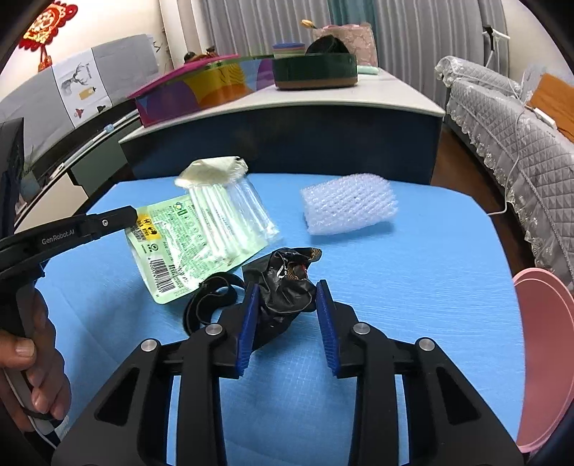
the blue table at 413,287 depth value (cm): 15.5
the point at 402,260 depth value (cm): 17.5
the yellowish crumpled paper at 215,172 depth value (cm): 27.6
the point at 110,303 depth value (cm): 18.2
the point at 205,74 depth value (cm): 25.3
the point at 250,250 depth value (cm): 20.4
